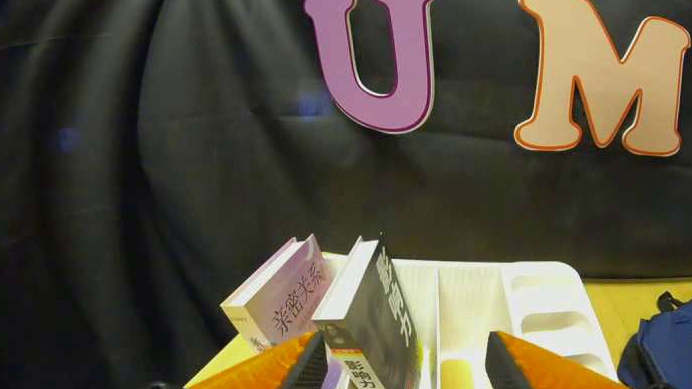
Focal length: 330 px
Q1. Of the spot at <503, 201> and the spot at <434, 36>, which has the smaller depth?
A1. The spot at <434, 36>

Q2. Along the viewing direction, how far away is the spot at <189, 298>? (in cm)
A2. 68.0 centimeters

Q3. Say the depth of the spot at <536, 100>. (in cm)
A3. 40.7 centimeters

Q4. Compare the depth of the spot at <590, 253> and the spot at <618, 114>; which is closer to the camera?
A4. The spot at <618, 114>

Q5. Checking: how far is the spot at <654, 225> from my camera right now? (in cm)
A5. 39.4 centimeters

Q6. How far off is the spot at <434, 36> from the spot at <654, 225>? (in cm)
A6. 56.6 centimeters

